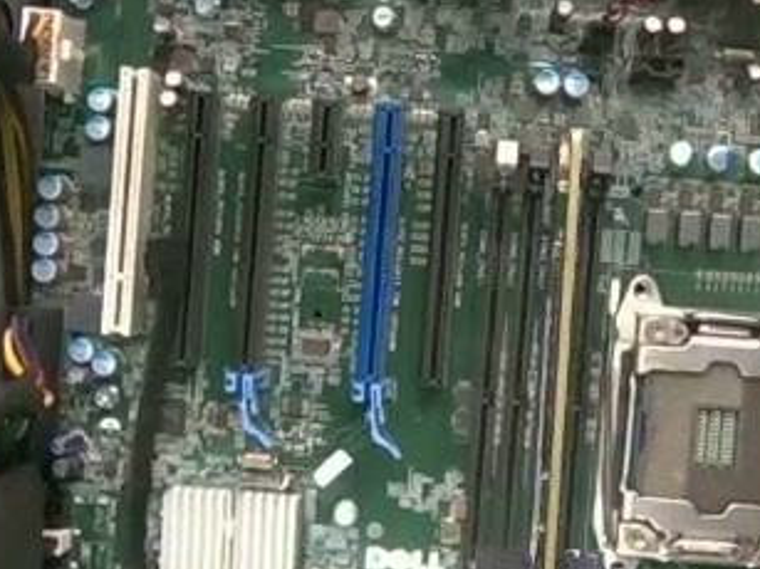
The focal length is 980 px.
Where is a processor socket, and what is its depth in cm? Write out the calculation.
Location: (719, 397)
Opposite edges: (708, 564), (725, 312)
Span in pixels = √((725 - 708)² + (564 - 312)²) = 253 px
True span ≈ 8.5 cm
Distance from the camera = focal length · true span / span in pixels = 980 · 8.5 / 253 = 32.9 cm
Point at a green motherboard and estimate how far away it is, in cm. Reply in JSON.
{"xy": [417, 186], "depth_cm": 32.6}
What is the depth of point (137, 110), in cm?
30.9
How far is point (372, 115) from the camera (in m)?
0.325
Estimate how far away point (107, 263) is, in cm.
31.1
